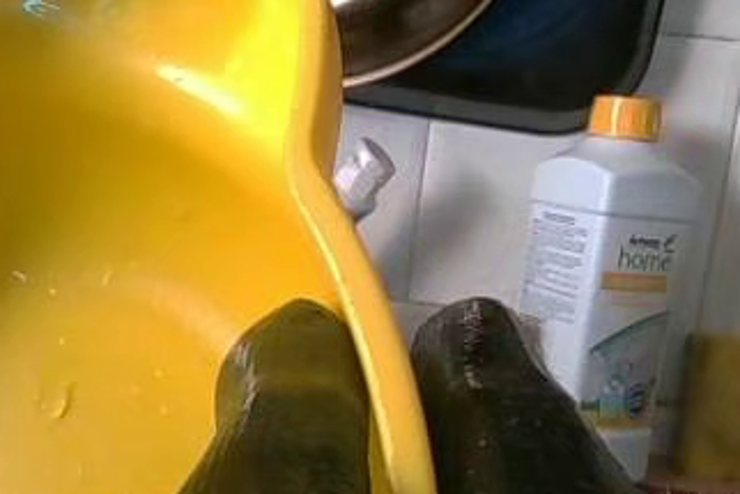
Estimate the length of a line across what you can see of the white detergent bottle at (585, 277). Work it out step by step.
Physical size: about 8.4 cm
Edges: (527, 266), (674, 296)
Size in the image = sqrt((674 - 527)^2 + (296 - 266)^2) = 150 px
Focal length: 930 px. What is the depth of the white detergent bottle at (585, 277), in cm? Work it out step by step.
Distance from the camera = focal length * physical size / size in the image = 930 * 8.4 / 150 = 52.1 cm
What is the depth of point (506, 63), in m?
0.558
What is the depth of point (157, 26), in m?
0.128
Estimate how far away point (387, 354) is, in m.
0.075
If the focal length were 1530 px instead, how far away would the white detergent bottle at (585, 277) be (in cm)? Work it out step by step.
Distance from the camera = focal length * physical size / size in the image = 1530 * 8.4 / 150 = 85.7 cm
